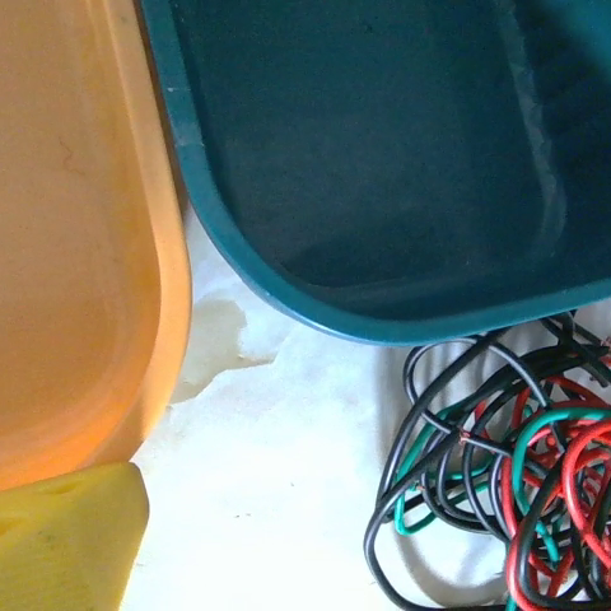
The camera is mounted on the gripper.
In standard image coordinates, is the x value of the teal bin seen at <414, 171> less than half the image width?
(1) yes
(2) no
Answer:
(2)
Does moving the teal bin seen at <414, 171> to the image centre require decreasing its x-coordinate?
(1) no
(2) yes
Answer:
(2)
